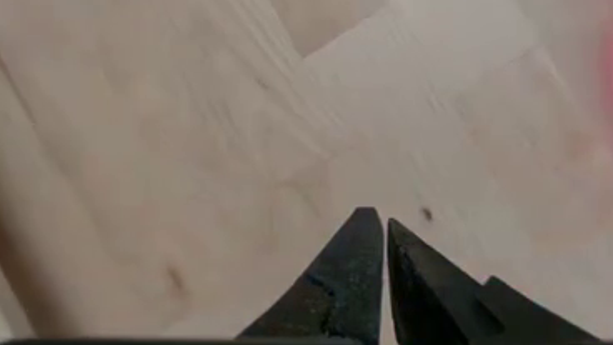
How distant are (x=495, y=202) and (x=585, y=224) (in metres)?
0.039

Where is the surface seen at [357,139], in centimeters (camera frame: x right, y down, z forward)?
(2.4, -1.6, 25.1)

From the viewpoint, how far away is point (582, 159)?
0.231 m

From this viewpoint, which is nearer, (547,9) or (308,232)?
(547,9)

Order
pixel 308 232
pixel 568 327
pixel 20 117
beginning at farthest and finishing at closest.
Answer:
pixel 20 117 > pixel 308 232 > pixel 568 327

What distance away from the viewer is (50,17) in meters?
0.277

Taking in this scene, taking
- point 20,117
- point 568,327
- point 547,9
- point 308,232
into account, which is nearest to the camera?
point 568,327

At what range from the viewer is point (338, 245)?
8.7 cm

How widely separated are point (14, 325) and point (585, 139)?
10.62 inches

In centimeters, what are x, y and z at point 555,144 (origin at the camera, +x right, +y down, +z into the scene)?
(10.9, -1.3, 23.2)

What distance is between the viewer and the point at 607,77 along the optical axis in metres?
0.224

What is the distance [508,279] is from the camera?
0.799 ft

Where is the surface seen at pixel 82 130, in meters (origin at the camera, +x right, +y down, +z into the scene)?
(-0.116, -0.022, 0.281)

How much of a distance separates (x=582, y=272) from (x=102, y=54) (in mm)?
251

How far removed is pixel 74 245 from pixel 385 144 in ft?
0.564

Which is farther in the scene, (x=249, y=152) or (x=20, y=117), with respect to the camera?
(x=20, y=117)

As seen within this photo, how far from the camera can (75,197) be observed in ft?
0.940

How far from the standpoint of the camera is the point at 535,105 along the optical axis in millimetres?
232

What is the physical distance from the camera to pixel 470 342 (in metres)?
0.059

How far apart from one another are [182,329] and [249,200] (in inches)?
3.00

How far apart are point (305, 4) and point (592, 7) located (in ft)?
0.414

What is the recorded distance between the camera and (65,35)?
0.277 m
